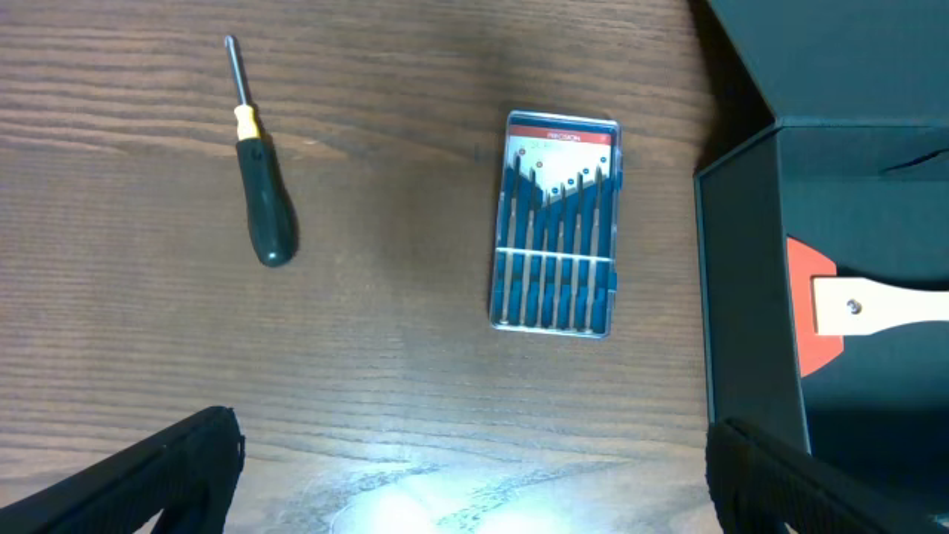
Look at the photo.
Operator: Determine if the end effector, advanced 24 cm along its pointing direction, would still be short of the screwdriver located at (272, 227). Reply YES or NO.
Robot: NO
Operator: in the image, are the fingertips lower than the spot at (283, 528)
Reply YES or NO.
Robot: NO
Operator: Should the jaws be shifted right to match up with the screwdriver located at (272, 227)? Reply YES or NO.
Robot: NO
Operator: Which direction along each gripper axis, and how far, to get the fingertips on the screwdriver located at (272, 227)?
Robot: 11.6 cm to the left, 2.7 cm down and 18.2 cm forward
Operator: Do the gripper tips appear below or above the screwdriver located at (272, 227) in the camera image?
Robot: below
